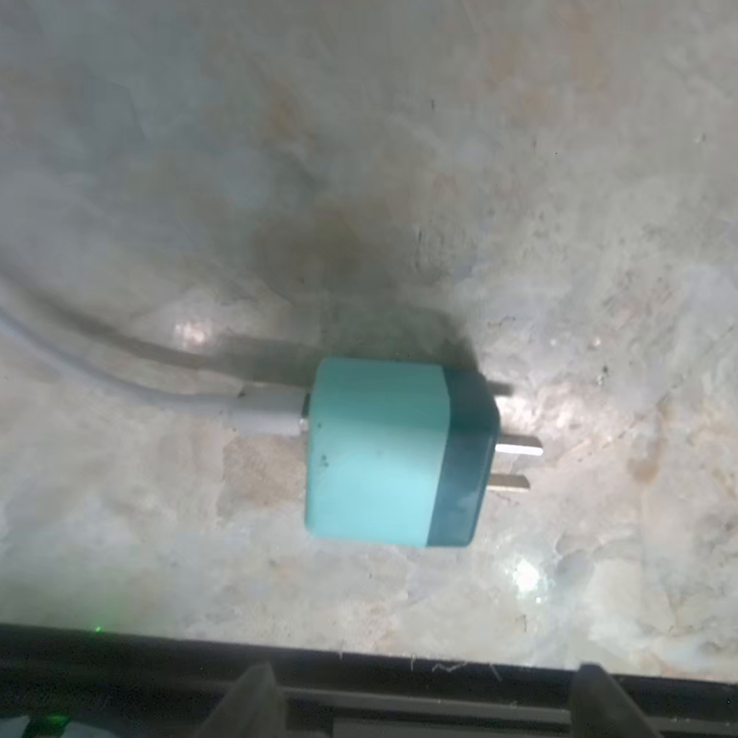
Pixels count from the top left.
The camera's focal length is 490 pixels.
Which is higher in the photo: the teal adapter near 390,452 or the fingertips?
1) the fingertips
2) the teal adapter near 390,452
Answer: 2
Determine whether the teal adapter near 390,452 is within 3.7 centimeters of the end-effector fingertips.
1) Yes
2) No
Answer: 2
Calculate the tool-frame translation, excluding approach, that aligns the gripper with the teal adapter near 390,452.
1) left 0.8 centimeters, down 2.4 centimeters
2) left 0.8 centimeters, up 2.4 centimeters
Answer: 2
